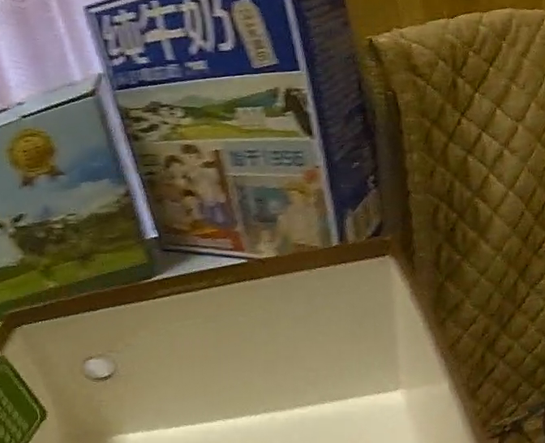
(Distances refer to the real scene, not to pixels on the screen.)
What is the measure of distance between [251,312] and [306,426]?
8.6cm

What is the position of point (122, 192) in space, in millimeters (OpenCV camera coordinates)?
(-139, -29, 561)

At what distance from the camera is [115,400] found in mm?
383

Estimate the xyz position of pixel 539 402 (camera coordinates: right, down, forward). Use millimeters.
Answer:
(351, 212, 707)

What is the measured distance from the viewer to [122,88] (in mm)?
571

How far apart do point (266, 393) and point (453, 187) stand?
1.095 feet

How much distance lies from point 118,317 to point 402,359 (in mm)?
177

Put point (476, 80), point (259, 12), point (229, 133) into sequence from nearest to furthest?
point (259, 12) < point (229, 133) < point (476, 80)

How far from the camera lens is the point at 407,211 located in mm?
626

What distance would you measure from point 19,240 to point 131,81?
7.41 inches

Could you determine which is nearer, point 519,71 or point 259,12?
point 259,12

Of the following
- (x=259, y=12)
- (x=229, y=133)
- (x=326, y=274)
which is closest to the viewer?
(x=326, y=274)

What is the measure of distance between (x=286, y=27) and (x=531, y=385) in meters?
0.52

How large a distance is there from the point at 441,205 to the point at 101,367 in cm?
39.3

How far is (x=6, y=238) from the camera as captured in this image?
55.4 centimetres

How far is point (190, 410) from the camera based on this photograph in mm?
388

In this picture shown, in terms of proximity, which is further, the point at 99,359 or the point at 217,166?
the point at 217,166

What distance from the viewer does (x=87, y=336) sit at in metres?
0.36

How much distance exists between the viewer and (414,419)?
1.162 feet

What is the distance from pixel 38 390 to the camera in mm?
368

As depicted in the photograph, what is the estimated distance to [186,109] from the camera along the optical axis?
21.54 inches

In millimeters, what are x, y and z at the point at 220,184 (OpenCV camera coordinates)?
(-48, -35, 571)

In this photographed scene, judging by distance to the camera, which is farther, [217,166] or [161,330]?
[217,166]
